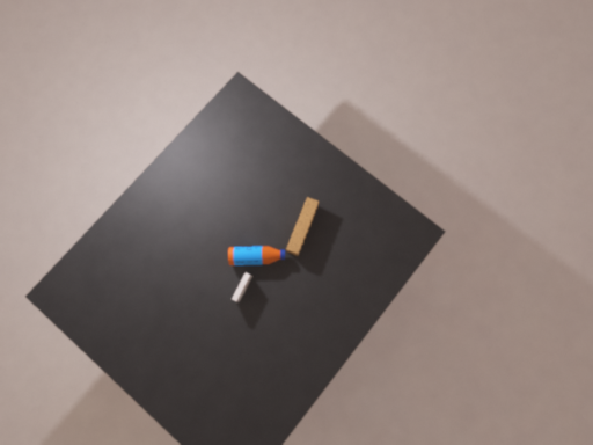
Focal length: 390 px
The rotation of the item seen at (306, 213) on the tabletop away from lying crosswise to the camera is 68°.
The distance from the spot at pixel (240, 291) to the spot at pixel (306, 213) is 29.5 centimeters.
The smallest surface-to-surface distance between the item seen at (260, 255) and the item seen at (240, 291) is 2.4 centimeters.
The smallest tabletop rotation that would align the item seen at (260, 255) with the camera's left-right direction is 2°.
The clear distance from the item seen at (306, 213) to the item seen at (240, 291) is 12.7 centimeters.
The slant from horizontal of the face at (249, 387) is 0°.
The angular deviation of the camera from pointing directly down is 11°.
